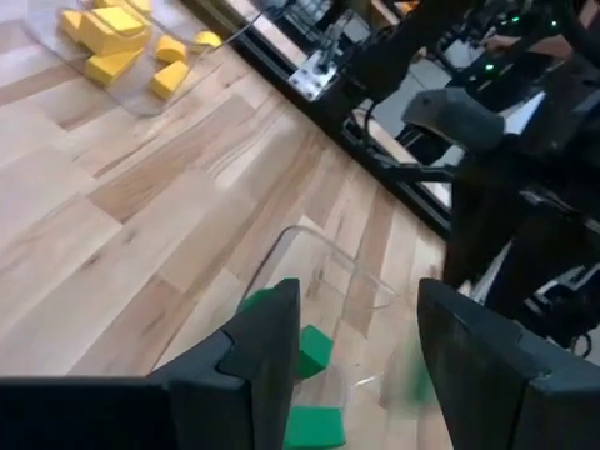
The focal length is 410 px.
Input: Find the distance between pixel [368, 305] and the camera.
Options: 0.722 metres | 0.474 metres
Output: 0.474 metres
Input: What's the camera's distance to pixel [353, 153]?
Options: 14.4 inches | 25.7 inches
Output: 25.7 inches
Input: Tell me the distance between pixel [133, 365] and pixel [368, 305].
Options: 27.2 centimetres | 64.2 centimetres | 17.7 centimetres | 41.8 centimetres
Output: 27.2 centimetres
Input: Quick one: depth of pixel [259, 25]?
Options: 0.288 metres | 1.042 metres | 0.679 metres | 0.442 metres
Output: 0.679 metres
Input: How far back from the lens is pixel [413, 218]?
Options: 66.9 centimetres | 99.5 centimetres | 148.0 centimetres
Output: 66.9 centimetres
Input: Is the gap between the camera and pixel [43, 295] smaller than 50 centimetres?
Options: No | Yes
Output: Yes
